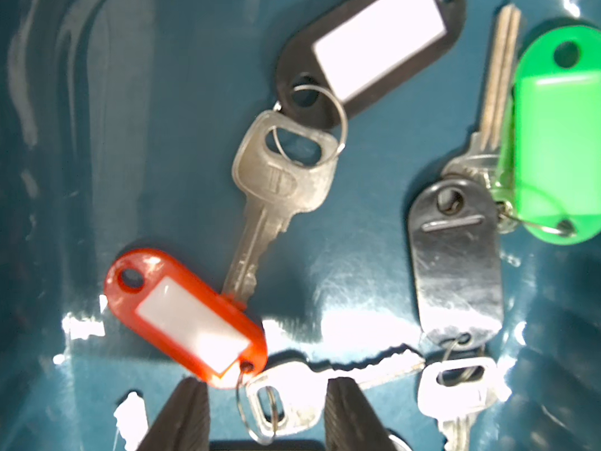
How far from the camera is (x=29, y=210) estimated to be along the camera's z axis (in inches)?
3.19

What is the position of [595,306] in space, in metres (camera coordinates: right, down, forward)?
(0.076, 0.019, 0.108)

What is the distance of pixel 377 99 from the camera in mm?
88

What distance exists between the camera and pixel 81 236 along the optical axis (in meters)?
0.088

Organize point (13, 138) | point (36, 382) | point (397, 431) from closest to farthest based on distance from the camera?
1. point (13, 138)
2. point (36, 382)
3. point (397, 431)

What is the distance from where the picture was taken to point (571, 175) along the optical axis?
0.097 metres

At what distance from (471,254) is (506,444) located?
2.66 inches

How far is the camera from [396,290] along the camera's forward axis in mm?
111

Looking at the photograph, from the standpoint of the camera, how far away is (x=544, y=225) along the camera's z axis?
101mm

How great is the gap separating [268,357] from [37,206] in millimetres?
71

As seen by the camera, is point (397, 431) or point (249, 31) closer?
point (249, 31)

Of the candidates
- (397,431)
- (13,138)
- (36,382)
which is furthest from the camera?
(397,431)

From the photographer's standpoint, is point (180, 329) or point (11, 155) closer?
point (11, 155)

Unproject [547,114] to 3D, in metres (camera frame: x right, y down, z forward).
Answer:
(0.059, -0.025, 0.095)

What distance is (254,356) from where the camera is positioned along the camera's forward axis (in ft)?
0.354

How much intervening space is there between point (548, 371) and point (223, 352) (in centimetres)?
9.4

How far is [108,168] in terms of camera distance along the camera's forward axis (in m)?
0.085

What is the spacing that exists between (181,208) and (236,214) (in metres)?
0.014

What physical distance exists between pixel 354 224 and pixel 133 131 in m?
0.060

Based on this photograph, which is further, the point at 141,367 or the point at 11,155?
the point at 141,367

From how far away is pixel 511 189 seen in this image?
0.102 m

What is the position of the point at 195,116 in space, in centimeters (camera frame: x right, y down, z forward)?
(-2.5, -2.4, 8.5)

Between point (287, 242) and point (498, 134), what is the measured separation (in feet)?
0.194
